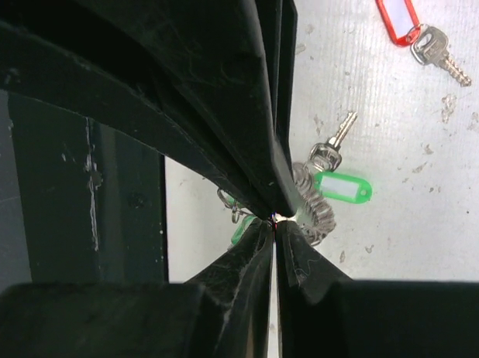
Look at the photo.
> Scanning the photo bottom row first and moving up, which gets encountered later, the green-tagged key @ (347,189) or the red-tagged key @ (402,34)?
the red-tagged key
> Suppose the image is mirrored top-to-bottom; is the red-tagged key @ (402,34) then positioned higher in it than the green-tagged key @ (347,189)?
no
